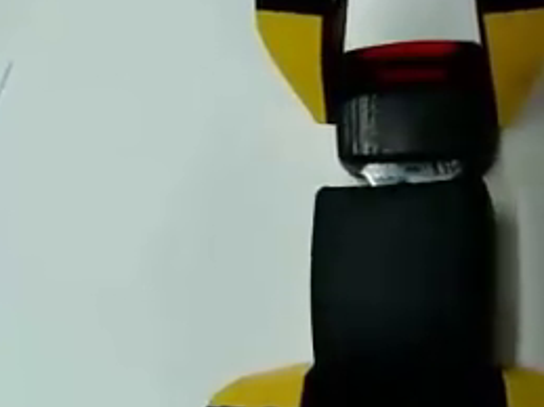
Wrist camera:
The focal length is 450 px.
Checking the spot at [274, 5] against the spot at [341, 160], the one with less depth is the spot at [274, 5].
The distance between the lens and the spot at [498, 372] is 9.6 centimetres.
The spot at [421, 87] and the spot at [381, 309] are 6.8 centimetres apart.
The spot at [274, 5] and the spot at [341, 160] are 5.4 centimetres apart.
Going straight from the spot at [160, 99] to the spot at [498, 372] covers 18.7 centimetres.
Comparing the spot at [122, 223] and the spot at [421, 87], the more distant object is the spot at [122, 223].
Checking the spot at [160, 99] against the spot at [381, 309], the one with less depth is the spot at [381, 309].
